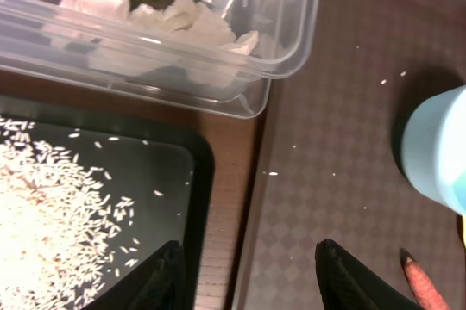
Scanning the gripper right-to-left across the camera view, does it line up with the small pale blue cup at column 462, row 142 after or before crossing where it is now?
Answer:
Before
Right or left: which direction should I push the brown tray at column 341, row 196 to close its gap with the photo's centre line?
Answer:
Left
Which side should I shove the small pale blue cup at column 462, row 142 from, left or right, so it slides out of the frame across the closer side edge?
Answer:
Left
